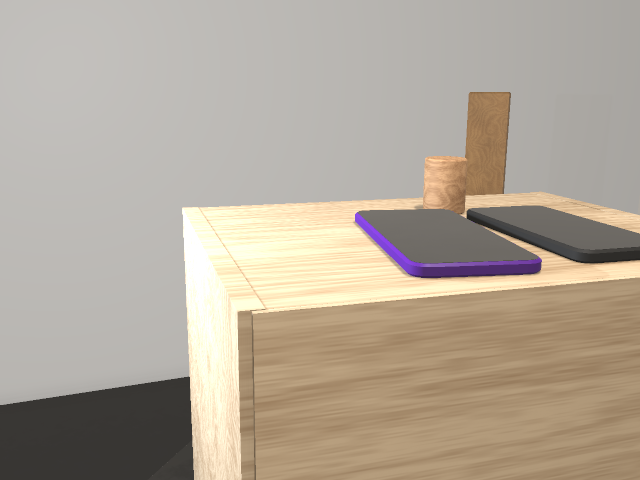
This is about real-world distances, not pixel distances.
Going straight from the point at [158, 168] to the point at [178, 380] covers 40.0 in.
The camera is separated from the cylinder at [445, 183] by 20.1 in.
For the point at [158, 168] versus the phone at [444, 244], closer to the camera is the phone at [444, 244].
